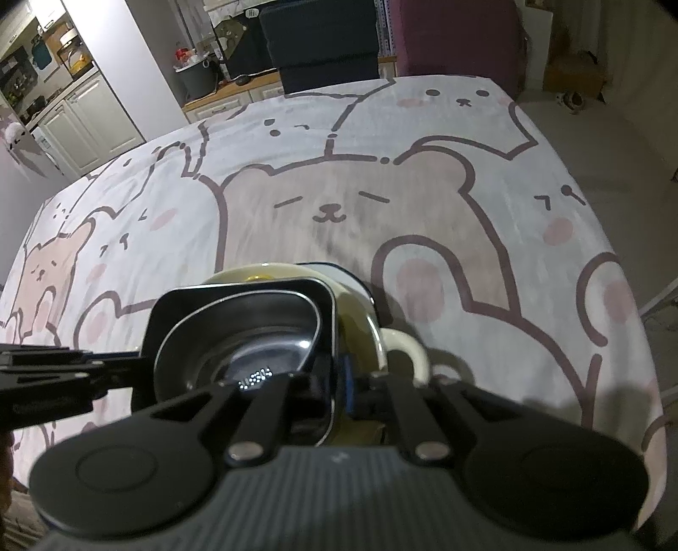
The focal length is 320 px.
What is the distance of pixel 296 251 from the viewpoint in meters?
0.327

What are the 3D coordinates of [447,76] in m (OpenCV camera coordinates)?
(0.201, -0.393, 0.465)

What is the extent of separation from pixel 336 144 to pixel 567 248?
322mm

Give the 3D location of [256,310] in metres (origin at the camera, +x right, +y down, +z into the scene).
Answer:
(-0.051, 0.014, 0.186)

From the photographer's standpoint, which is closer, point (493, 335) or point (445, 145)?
point (493, 335)

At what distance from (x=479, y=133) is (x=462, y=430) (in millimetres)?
431

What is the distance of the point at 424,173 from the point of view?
350 mm

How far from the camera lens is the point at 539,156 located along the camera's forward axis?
335 millimetres

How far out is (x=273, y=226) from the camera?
35.2 centimetres

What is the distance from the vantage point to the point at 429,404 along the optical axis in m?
0.082

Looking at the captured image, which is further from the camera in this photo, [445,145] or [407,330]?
[445,145]

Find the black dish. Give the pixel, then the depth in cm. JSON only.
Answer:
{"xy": [178, 305], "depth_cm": 19.4}

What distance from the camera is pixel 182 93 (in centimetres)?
175.1

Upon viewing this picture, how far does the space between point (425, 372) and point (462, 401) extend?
0.353ft

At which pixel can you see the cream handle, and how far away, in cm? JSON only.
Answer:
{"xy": [403, 343], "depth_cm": 19.0}

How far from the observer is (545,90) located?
1662 mm

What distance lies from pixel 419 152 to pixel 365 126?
0.101 metres

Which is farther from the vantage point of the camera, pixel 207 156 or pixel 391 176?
pixel 207 156

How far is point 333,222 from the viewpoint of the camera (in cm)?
33.6
